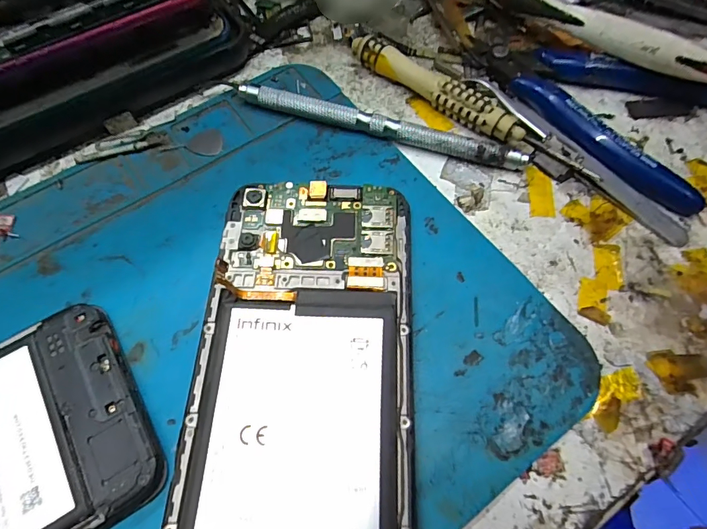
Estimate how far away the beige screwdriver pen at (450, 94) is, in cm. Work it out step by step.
Opposite edges: (351, 43), (524, 137)
True size parallel to the image plane: about 9.1 cm
Size in the image = sqrt((524 - 351)^2 + (137 - 43)^2) = 197 px
Focal length: about 420 px
Distance from the camera = focal length * true size / size in the image = 420 * 9.1 / 197 = 19.4 cm
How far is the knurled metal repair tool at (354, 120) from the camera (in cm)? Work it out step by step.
Opposite edges: (217, 81), (529, 160)
True size parallel to the image plane: about 14.2 cm
Size in the image = sqrt((529 - 217)^2 + (160 - 81)^2) = 322 px
Distance from the camera = focal length * true size / size in the image = 420 * 14.2 / 322 = 18.5 cm
